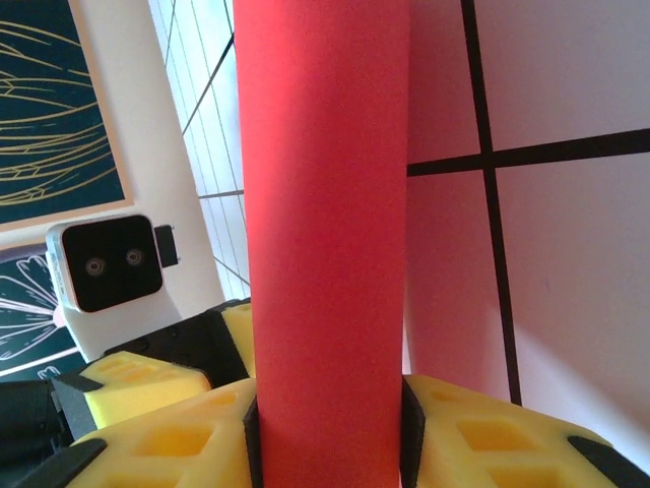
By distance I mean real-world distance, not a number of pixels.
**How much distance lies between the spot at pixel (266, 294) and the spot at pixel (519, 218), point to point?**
2.5 inches

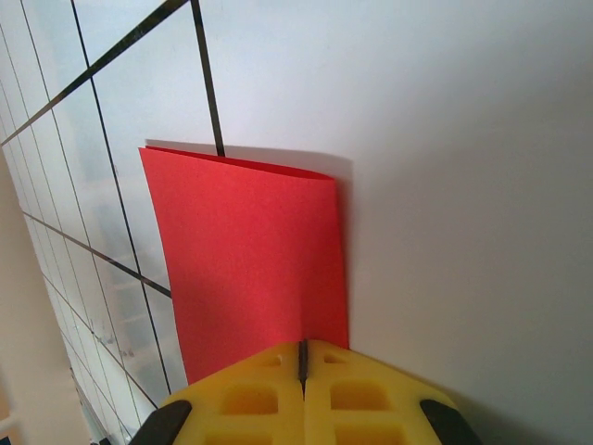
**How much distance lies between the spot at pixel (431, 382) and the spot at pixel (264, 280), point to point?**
1.9 inches

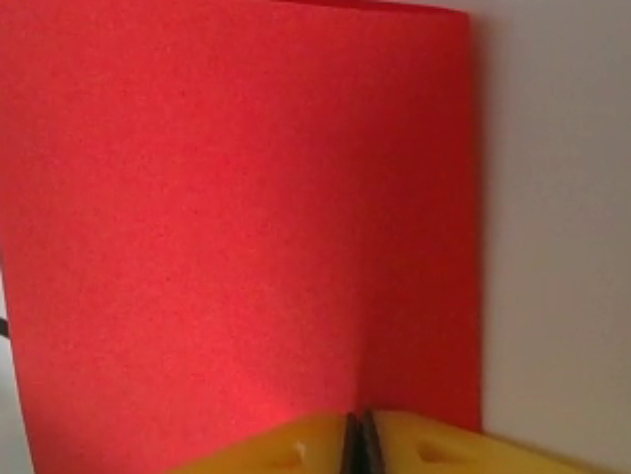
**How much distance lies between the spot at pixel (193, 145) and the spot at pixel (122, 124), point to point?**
0.6 inches

